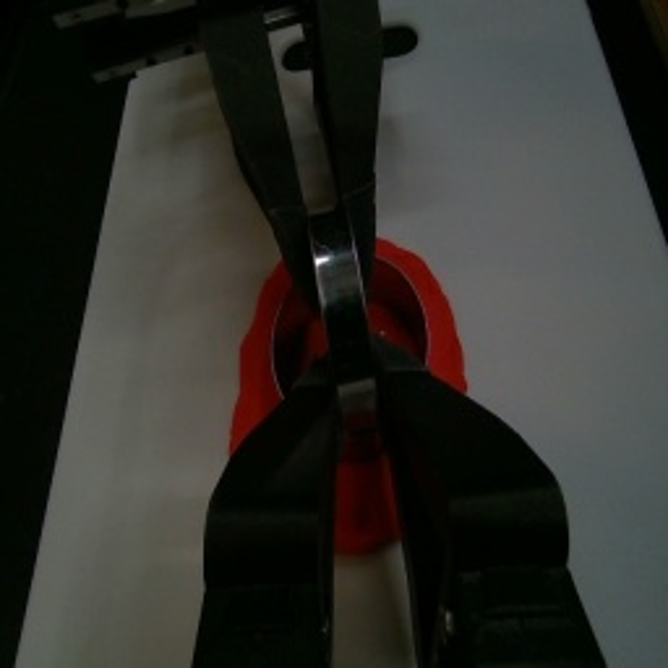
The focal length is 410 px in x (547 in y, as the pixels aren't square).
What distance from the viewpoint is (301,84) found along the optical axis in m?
0.22

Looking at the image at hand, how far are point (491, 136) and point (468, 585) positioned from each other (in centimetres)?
16.9

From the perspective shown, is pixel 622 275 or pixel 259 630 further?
pixel 622 275

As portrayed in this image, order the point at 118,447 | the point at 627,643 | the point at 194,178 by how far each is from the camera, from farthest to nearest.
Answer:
the point at 194,178, the point at 118,447, the point at 627,643

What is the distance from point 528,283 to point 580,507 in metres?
0.07

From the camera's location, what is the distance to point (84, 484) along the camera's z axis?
0.15 meters

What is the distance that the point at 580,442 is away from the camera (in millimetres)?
145

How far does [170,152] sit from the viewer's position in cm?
20.8

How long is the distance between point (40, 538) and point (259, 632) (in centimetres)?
13.1

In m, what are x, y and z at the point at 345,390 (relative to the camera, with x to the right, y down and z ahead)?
(0.002, 0.011, 0.103)

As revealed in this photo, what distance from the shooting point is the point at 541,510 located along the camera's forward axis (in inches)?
2.81

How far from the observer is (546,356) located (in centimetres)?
15.7

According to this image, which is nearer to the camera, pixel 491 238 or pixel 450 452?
pixel 450 452

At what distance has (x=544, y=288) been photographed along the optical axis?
0.17 meters

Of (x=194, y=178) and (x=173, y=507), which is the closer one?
(x=173, y=507)

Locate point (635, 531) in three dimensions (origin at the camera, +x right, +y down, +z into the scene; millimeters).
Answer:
(99, 50, 135)

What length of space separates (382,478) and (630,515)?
0.09 m

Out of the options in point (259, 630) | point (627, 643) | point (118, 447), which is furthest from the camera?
point (118, 447)

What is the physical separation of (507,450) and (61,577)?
15.4 centimetres

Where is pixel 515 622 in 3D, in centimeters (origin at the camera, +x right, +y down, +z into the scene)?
(2.9, 3.5, 6.5)

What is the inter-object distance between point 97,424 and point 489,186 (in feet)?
0.60

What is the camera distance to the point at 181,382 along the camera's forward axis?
0.17m

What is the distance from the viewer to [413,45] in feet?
0.72
